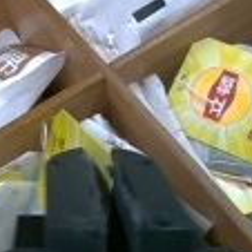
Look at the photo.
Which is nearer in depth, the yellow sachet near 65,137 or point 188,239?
point 188,239
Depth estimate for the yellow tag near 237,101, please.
135mm
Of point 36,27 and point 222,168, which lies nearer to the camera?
point 222,168
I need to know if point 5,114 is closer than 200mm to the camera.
yes
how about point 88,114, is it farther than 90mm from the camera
yes
